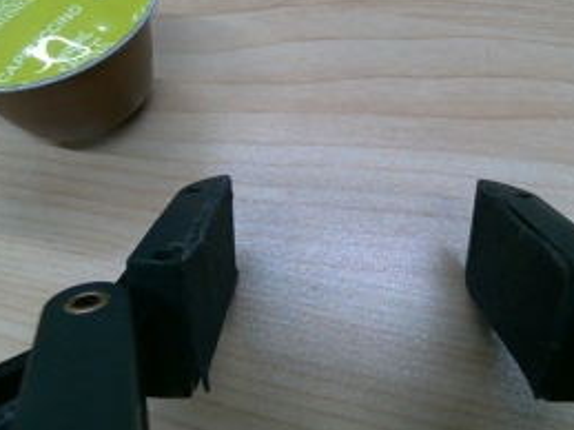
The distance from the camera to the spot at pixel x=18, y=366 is 6.7 cm.
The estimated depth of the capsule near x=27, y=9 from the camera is 9.8 cm.
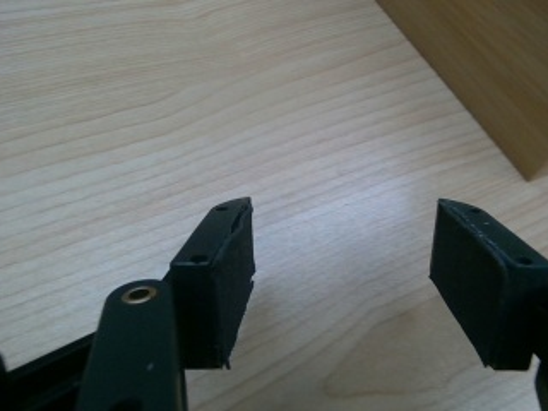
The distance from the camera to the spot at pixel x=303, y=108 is 15.6 cm.
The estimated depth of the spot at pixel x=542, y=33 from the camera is 11.0 cm.
